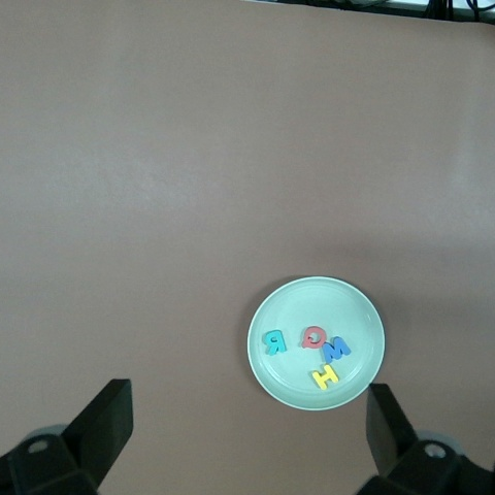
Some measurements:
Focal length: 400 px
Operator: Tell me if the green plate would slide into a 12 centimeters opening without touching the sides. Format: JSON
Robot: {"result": false}
